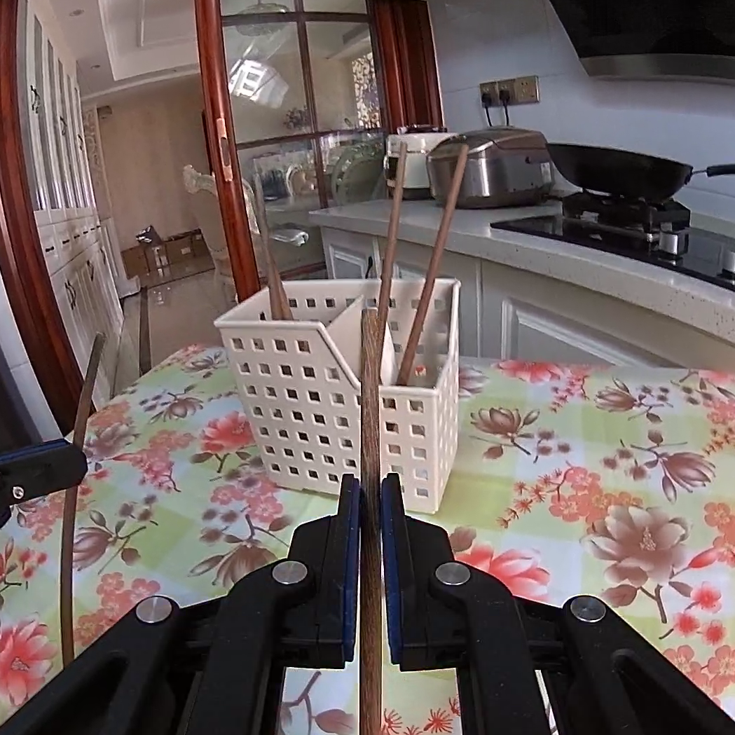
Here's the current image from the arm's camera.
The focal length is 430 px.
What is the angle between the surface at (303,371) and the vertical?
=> ~0 degrees
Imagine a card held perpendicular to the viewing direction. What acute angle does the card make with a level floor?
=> ~62 degrees
